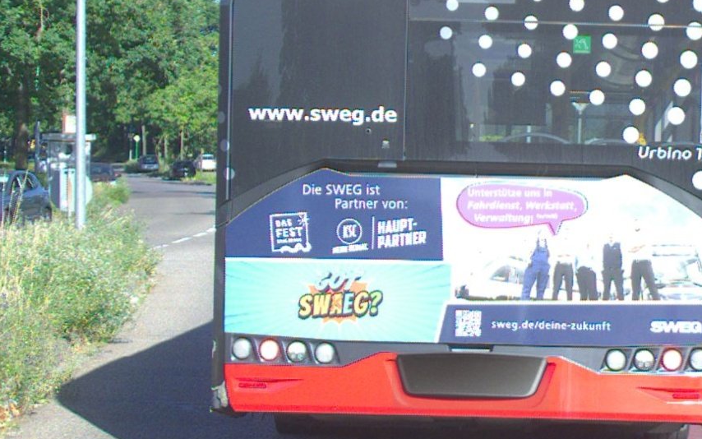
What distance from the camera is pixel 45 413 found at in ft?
56.9

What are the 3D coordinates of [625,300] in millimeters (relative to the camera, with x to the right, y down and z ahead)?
(1293, 379, 13248)

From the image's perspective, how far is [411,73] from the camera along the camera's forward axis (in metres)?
13.2

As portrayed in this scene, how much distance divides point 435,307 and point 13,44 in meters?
57.9

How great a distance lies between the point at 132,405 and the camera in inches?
732

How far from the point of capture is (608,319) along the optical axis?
13.2 metres

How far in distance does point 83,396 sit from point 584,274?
6513 millimetres

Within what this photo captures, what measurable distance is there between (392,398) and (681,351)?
54.4 inches

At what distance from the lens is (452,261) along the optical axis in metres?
13.3

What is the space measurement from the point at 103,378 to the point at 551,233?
8049mm

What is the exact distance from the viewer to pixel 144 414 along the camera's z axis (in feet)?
59.2

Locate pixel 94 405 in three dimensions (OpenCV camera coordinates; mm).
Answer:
(-1671, 1207, 18512)

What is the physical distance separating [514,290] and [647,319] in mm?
642

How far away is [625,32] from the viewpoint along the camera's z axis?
520 inches

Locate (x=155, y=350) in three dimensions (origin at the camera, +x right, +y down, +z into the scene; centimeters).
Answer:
(-162, 108, 2356)

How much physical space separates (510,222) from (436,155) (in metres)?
0.47

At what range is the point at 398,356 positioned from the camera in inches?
524

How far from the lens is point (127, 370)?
21469mm
